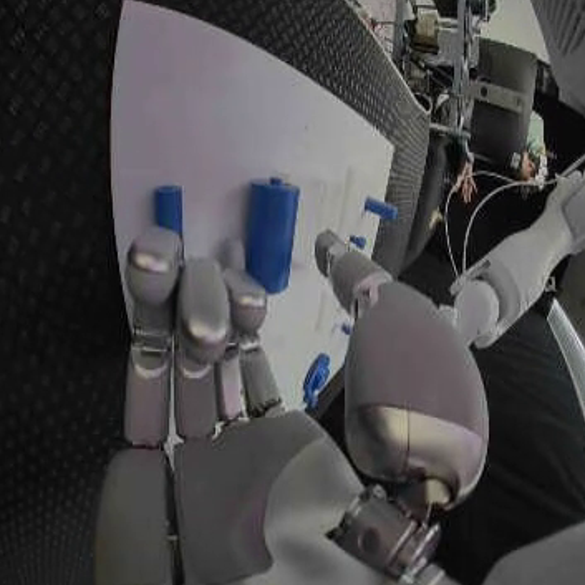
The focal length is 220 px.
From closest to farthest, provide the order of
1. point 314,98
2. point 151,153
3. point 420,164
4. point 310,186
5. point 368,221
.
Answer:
point 151,153
point 314,98
point 310,186
point 368,221
point 420,164

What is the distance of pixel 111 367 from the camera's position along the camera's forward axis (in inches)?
4.26

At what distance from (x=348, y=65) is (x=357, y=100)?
36 millimetres

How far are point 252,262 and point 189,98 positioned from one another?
8.9 cm

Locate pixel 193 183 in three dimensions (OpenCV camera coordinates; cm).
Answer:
(-5.6, -5.0, 11.3)

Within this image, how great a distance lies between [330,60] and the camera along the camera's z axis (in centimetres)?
15.7

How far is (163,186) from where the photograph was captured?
101mm

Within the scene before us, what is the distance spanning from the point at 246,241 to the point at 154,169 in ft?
0.25

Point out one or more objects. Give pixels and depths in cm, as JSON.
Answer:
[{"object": "blue cylinder", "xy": [270, 234], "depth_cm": 13.5}]

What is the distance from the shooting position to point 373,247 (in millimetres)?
392

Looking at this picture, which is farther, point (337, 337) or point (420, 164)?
point (420, 164)

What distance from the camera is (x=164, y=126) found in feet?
0.29

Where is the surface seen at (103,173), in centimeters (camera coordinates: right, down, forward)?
(-8.9, -4.5, 7.6)

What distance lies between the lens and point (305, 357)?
31.2 centimetres

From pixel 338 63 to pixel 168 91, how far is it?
0.17 meters

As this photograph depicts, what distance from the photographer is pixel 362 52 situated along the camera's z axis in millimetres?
186

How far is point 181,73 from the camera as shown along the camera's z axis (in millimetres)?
84

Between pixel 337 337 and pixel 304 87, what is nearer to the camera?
pixel 304 87
